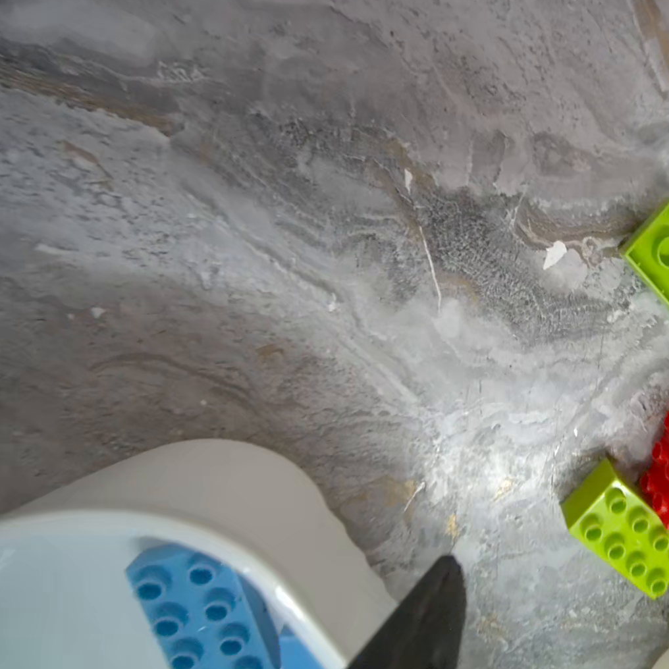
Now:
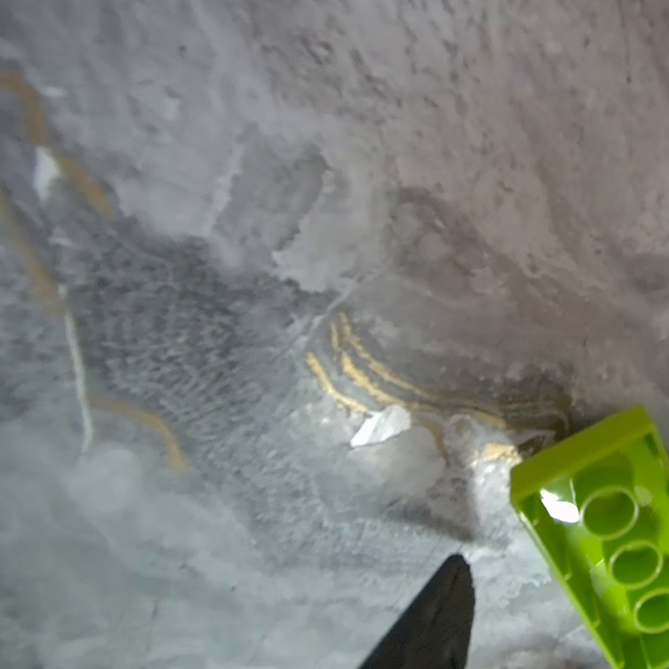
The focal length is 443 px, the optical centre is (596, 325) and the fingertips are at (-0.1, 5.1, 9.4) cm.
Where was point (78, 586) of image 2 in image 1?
[447, 381]
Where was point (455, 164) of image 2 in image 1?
[552, 116]
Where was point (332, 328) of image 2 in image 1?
[522, 211]
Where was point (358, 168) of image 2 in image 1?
[516, 133]
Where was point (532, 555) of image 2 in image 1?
[642, 306]
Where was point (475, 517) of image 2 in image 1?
[608, 293]
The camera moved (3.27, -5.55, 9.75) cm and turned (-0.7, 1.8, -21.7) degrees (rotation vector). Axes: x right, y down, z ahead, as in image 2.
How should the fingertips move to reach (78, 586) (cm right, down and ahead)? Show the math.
Same point in image 1: (447, 381)
Lens distortion: small
Without the rotation = (447, 381) rotated by (0.7, -1.8, 21.7) degrees = (422, 314)
Disparity in x = 422 - 78 = 344 px
Pixels from centre = 422 - 596 = -174 px
Depth = (focal length × move right - pixels from centre × move ahead) / disparity = (443 × 3.27 - (-174) × 9.75) / 344 = (1448.61 - (-1696.5)) / 344 = 3145.11 / 344 = 9.1 cm
Right of the camera ≈ -10.7 cm
Down from the camera ≈ 5.1 cm
Offset = (right, down, depth) - fingertips = (-10.7, 5.1, 9.1) - (-0.1, 5.1, 9.4) = (-10.6, 0.0, -0.3) cm
Between the fingers? no
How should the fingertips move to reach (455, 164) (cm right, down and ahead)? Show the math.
Same point in image 1: (552, 116)
Lens distortion: small
Without the rotation = (552, 116) rotated by (0.7, -1.8, 21.7) degrees = (620, 105)
Disparity in x = 620 - 455 = 165 px
Pixels from centre = 620 - 596 = 24 px
Depth = (focal length × move right - pixels from centre × move ahead) / disparity = (443 × 3.27 - 24 × 9.75) / 165 = (1448.61 - 234) / 165 = 1214.61 / 165 = 7.4 cm
Right of the camera ≈ -2.4 cm
Down from the camera ≈ -2.5 cm
Offset = (right, down, depth) - fingertips = (-2.4, -2.5, 7.4) - (-0.1, 5.1, 9.4) = (-2.3, -7.6, -2.0) cm
Between the fingers? no
